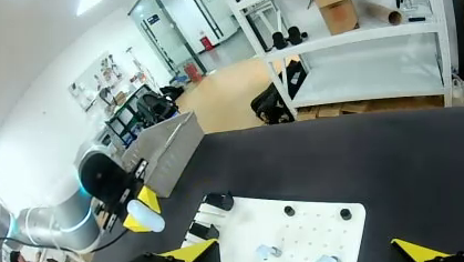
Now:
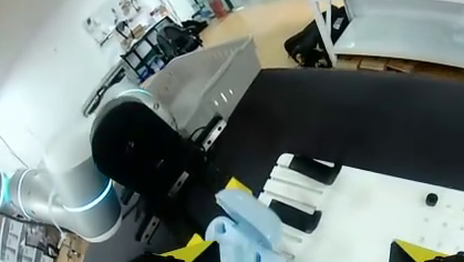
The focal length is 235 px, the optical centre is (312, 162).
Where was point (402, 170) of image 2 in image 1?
[277, 196]
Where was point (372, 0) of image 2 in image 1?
[322, 50]
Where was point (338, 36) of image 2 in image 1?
[296, 90]
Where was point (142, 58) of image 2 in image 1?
[125, 125]
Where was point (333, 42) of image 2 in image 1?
[292, 97]
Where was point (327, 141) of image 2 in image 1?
[234, 184]
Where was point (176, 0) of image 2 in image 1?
[154, 66]
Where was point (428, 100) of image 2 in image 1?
[307, 139]
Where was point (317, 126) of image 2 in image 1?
[230, 174]
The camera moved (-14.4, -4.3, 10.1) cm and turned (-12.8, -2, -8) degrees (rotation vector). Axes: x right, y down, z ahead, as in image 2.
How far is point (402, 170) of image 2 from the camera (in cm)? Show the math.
Match in image 1: (277, 196)
Lens distortion: too large to triangulate
Estimated depth ~ 25.5 cm
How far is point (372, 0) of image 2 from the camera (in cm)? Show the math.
Match in image 1: (322, 50)
Lens distortion: too large to triangulate
Estimated depth ~ 144.5 cm
